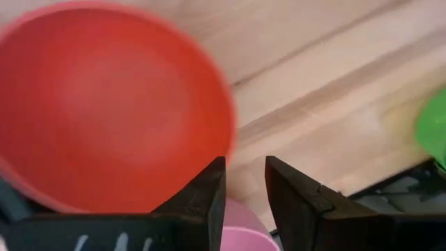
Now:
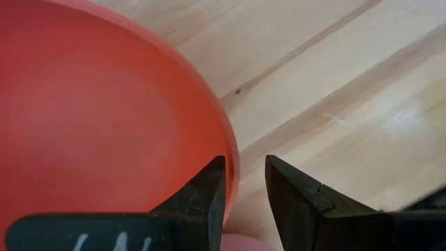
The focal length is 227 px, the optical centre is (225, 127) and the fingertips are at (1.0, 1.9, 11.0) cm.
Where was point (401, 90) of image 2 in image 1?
[362, 96]
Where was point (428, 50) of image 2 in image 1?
[387, 67]
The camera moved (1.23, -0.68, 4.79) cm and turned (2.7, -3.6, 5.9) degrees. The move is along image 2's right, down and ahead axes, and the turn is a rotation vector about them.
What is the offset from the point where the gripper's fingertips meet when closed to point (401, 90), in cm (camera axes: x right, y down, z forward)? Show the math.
Match in image 1: (362, 96)
Lens distortion: small
Without the rotation = (362, 96) rotated by (-2.7, 3.6, -5.9) degrees = (378, 91)
Shift in x = 378 - 401 = -23 px
Pixels from centre = 378 - 225 = 153 px
Depth = (focal length * move right - pixels from centre * move ahead) / shift = (227 * 1.23 - 153 * 4.79) / (-23) = (279.21 - 732.87) / (-23) = -453.66 / (-23) = 19.7 cm
Right of the camera ~ 15.5 cm
Down from the camera ~ -3.2 cm
From the fingertips = (right, down, depth) - fingertips = (15.5, -3.2, 19.7) - (1.0, 1.9, 11.0) = (14.5, -5.1, 8.7) cm
Between the fingers? no
